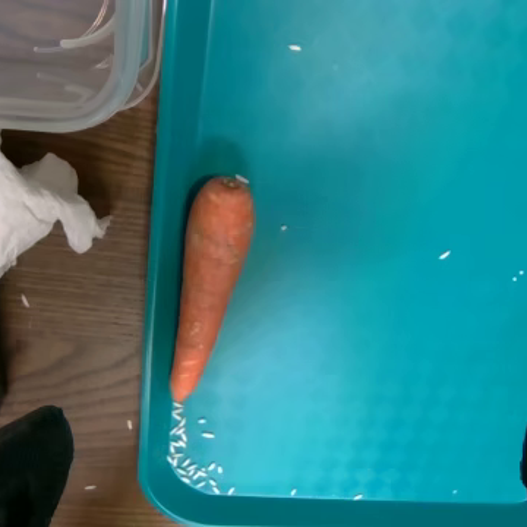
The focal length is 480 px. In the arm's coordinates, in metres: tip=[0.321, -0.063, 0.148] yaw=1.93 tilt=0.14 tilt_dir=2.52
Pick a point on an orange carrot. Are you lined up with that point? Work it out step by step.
Orange carrot: pixel (220, 224)
Where the gripper would land: (260, 218)
Error right in the picture ≈ -0.018 m
Error up in the picture ≈ 0.006 m
Picture right, in the arm's axes = (cos(yaw), sin(yaw)) = (cos(1.93), sin(1.93)) = (-0.352, 0.936)
Picture up, in the arm's axes = (-sin(yaw), cos(yaw)) = (-0.936, -0.352)
Move = error right * picture right + error up * picture up = -0.018 * (-0.352, 0.936) + 0.006 * (-0.936, -0.352) = (0.001, -0.019) m
Goal = tip + move = (0.321, -0.063) + (0.001, -0.019) = (0.322, -0.082) m
Length of the move = sqrt(0.001^2 + (-0.019)^2) = 0.019 m
Lined up (within 0.02 m)? 0.019 < 0.02, so yes
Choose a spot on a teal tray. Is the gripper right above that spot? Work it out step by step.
Teal tray: pixel (464, 138)
Where the gripper would land: (260, 218)
Error right in the picture ≈ 0.100 m
Error up in the picture ≈ 0.039 m
Picture right, in the arm's axes = (cos(yaw), sin(yaw)) = (cos(1.93), sin(1.93)) = (-0.352, 0.936)
Picture up, in the arm's axes = (-sin(yaw), cos(yaw)) = (-0.936, -0.352)
Move = error right * picture right + error up * picture up = 0.100 * (-0.352, 0.936) + 0.039 * (-0.936, -0.352) = (-0.072, 0.080) m
Goal = tip + move = (0.321, -0.063) + (-0.072, 0.080) = (0.249, 0.017) m
Length of the move = sqrt((-0.072)^2 + 0.080^2) = 0.108 m
Lined up (within 0.02 m)? 0.108 >= 0.02, so no
